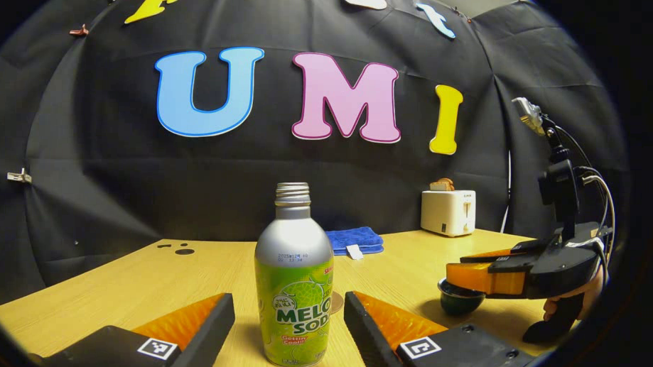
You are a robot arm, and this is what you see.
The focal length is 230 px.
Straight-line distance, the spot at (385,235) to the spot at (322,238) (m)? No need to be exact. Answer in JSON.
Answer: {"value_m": 0.60}
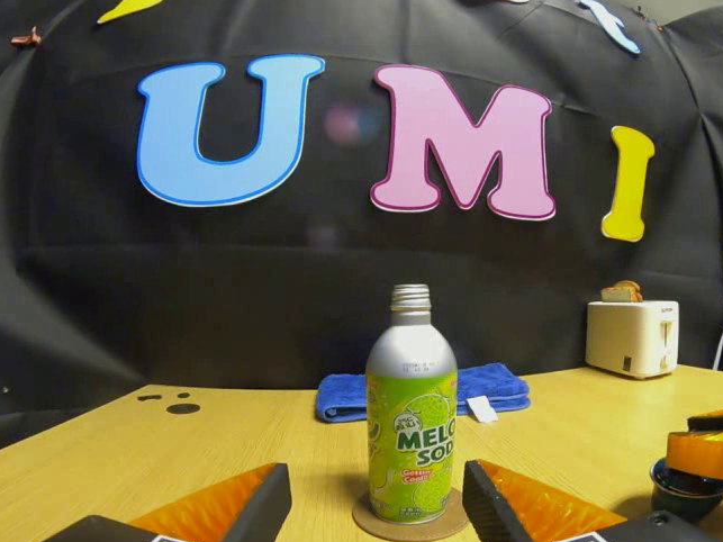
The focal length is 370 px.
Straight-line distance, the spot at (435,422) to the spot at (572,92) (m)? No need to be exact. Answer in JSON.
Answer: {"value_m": 0.79}
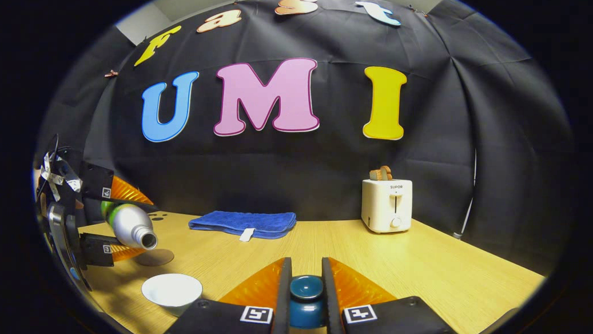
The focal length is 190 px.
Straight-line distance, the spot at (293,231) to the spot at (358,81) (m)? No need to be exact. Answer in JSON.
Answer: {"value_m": 0.65}
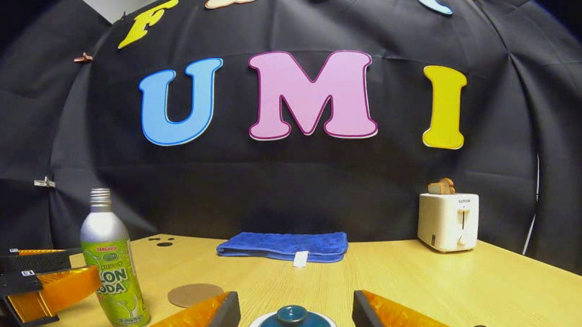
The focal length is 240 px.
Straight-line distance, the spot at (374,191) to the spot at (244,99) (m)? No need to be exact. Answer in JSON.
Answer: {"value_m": 0.53}
